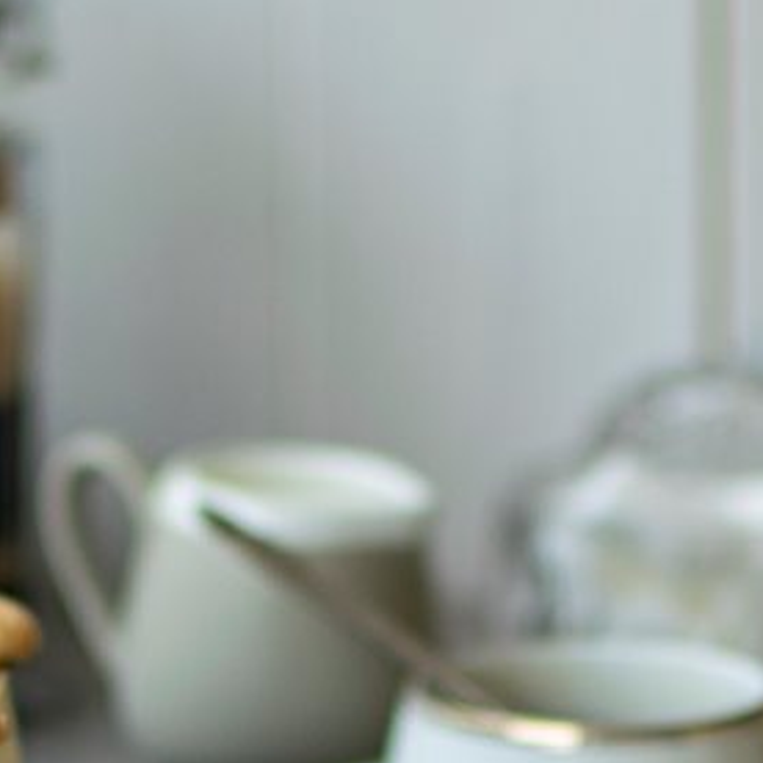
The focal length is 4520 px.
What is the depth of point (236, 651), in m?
1.139
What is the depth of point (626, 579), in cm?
121.8
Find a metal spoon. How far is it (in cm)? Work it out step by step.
Pixel: (358, 615)
Edge pixels: (203, 507), (501, 709)
Span in pixels = sqrt((501 - 203)^2 + (709 - 507)^2) = 360 px
Real span ≈ 8.7 cm
Distance from the camera = focal length * real span / span in pixels = 4520 * 8.7 / 360 = 109.2 cm
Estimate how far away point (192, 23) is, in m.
1.337
